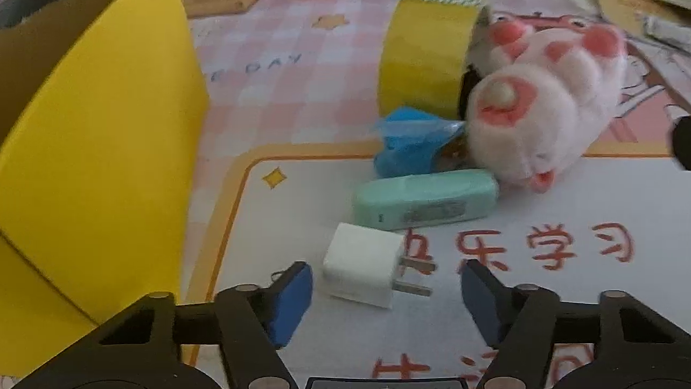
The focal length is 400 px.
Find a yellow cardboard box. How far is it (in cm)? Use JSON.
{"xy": [79, 108], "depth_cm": 10.7}
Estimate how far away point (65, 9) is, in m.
0.19
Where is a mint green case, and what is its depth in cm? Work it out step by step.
Location: (460, 195)
Edges: (352, 208), (497, 191)
Apparent size = sqrt((497 - 352)**2 + (208 - 191)**2) = 146 px
Physical size ~ 6.9 cm
Distance from the camera = focal length * physical size / apparent size = 400 * 6.9 / 146 = 18.9 cm
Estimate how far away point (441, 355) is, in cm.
15.2
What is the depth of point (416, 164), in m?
0.20
